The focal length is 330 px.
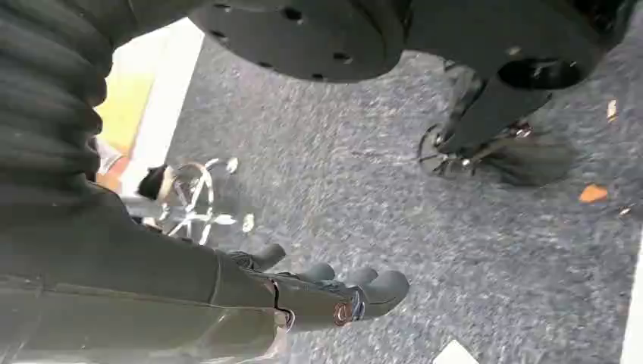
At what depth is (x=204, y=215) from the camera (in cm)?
103.4

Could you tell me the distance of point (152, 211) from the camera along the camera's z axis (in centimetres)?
97.9
